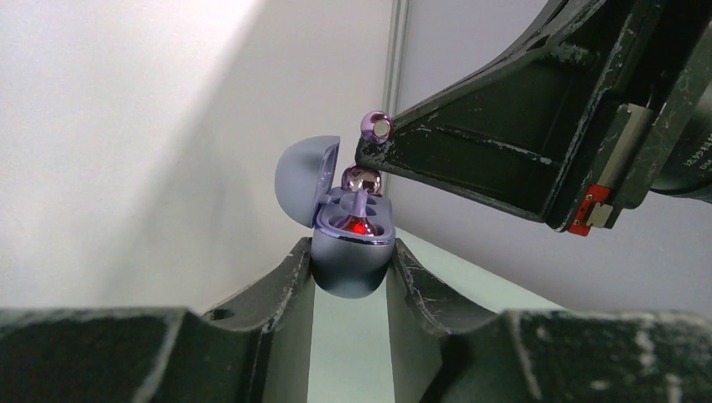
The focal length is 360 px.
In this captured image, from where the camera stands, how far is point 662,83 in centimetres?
11.6

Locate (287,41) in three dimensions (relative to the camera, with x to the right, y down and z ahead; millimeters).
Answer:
(-117, -265, 595)

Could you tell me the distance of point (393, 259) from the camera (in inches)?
4.58

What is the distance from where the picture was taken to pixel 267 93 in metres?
0.60

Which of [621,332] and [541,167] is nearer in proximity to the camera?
[621,332]

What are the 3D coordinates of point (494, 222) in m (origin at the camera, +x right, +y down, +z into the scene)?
(0.309, 0.048, 0.818)

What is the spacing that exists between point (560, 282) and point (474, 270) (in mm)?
177

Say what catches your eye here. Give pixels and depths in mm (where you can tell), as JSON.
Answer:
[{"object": "tiny purple earbud", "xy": [375, 127], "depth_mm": 147}, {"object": "open purple plastic charging case", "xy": [351, 273]}]

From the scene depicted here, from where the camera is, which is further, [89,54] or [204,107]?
[204,107]

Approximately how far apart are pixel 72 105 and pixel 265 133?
275mm

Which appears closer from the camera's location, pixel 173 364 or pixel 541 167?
pixel 173 364

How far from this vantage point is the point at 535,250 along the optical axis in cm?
77.7

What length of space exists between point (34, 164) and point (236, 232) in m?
0.31

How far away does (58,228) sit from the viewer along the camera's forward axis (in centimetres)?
43.0

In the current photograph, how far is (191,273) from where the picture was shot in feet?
1.98

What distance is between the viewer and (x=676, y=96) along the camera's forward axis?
0.370 ft

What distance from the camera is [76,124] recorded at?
1.345 ft

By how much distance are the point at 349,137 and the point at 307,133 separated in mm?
133
